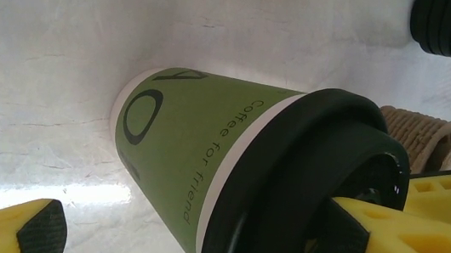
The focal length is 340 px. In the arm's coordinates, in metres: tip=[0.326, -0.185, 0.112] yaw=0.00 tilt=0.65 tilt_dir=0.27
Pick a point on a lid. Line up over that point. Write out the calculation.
Lid: pixel (303, 190)
Where the gripper would land: (190, 215)
Gap right in the picture ≈ 0.020 m
Gap up in the picture ≈ 0.011 m
Picture right, in the arm's axes = (cos(yaw), sin(yaw)) = (cos(0.00), sin(0.00)) = (1.000, 0.000)
Picture up, in the arm's axes = (-sin(yaw), cos(yaw)) = (0.000, 1.000)
Move = gap right × picture right + gap up × picture up = 0.020 × (1.000, 0.000) + 0.011 × (0.000, 1.000) = (0.020, 0.011) m
New position = tip + move = (0.326, -0.185) + (0.020, 0.011) = (0.346, -0.174) m
Length of the move = √(0.020² + 0.011²) = 0.023 m
Already lined up (within 0.02 m)? 0.023 ≥ 0.02, so no
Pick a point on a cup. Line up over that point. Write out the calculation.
Cup: pixel (192, 139)
Where the gripper would land: (190, 215)
Gap right in the picture ≈ 0.016 m
Gap up in the picture ≈ 0.012 m
Picture right, in the arm's axes = (cos(yaw), sin(yaw)) = (cos(0.00), sin(0.00)) = (1.000, 0.000)
Picture up, in the arm's axes = (-sin(yaw), cos(yaw)) = (0.000, 1.000)
Move = gap right × picture right + gap up × picture up = 0.016 × (1.000, 0.000) + 0.012 × (0.000, 1.000) = (0.016, 0.012) m
New position = tip + move = (0.326, -0.185) + (0.016, 0.012) = (0.342, -0.173) m
Length of the move = √(0.016² + 0.012²) = 0.02000 m
Already lined up (within 0.02 m)? 0.02000 ≥ 0.02, so no
